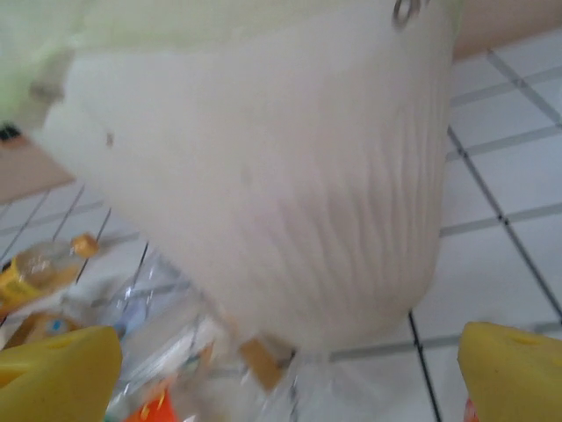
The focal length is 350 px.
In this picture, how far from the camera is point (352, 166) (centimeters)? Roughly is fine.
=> 15 cm.
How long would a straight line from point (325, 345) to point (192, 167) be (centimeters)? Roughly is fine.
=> 20 cm.
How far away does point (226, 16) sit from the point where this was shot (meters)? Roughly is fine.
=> 0.09 m.
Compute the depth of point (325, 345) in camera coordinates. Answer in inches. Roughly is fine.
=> 11 in.
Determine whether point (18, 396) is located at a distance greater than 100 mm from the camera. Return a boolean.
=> False
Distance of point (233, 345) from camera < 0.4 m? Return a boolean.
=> True
